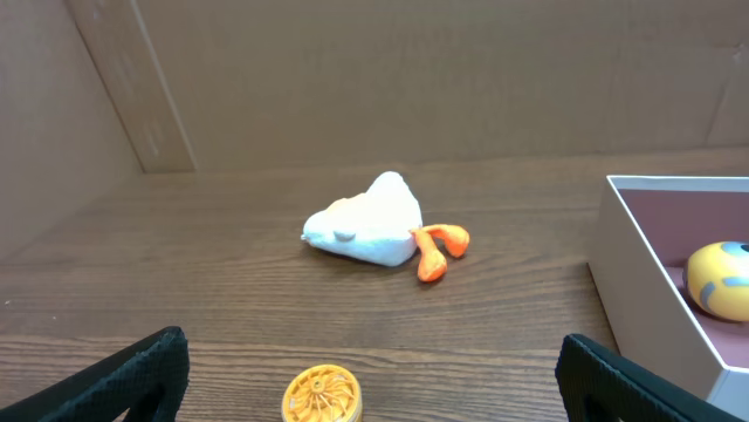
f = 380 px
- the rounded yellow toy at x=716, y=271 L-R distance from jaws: right 10 inches
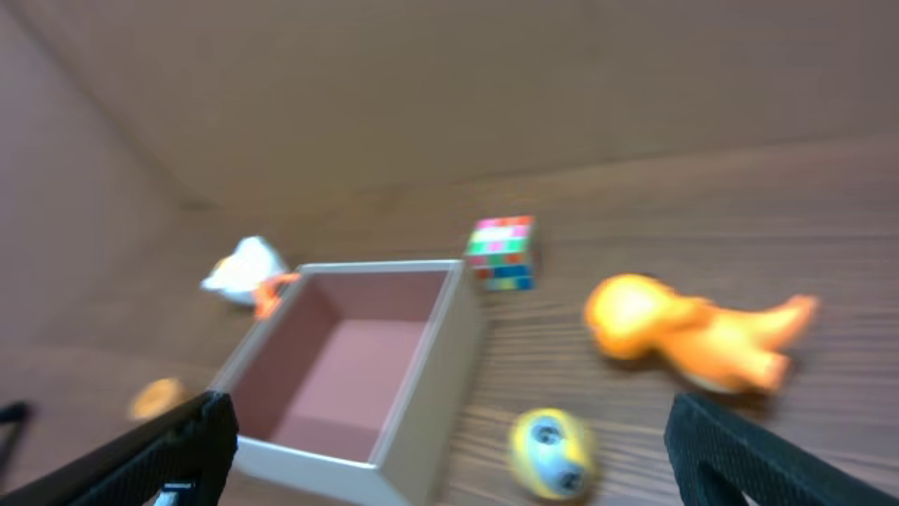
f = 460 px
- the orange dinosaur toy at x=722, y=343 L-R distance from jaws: right 7 inches
